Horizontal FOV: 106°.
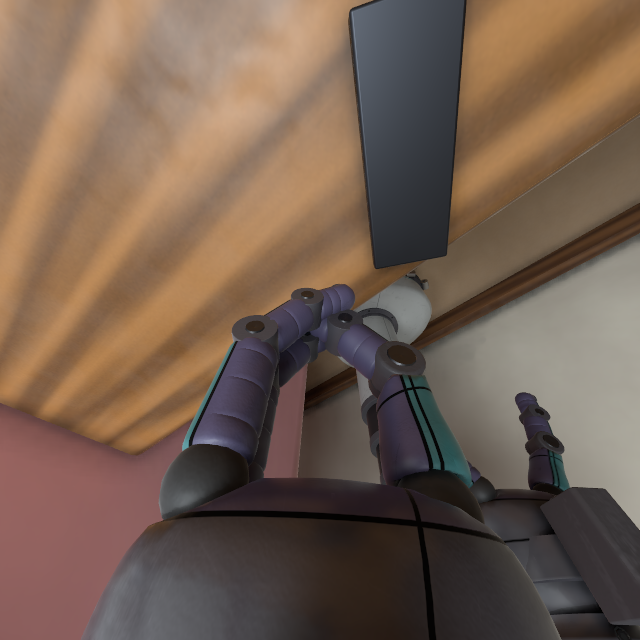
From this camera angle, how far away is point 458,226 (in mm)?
171

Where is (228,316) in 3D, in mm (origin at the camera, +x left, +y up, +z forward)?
(84, 3, 220)

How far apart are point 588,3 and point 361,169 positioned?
4.73 inches

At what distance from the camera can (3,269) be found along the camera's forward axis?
0.651ft

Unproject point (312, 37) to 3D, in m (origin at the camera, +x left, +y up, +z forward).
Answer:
(0.004, 0.143, 0.121)

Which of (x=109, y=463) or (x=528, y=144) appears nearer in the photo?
(x=528, y=144)

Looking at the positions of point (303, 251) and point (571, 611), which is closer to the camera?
point (571, 611)

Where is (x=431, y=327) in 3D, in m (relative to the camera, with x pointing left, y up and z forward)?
(-0.525, -0.035, 1.132)

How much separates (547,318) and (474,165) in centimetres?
103.7

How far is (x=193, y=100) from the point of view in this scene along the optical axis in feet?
0.45

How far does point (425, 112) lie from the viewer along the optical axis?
0.13 metres

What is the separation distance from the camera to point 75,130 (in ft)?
0.47

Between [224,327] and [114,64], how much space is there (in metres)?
0.18

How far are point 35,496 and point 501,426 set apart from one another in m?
1.04

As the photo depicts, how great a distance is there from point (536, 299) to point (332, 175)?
3.815 feet

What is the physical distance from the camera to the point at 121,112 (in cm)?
14.0

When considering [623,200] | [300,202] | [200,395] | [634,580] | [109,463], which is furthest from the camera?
[623,200]

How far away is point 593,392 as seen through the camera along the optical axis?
0.67 metres

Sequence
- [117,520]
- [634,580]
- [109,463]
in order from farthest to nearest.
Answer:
[109,463]
[117,520]
[634,580]

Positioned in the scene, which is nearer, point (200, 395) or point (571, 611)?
point (571, 611)

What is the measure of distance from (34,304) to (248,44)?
0.894 ft

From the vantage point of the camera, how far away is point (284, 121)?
0.460 ft

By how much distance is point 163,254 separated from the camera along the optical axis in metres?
0.19
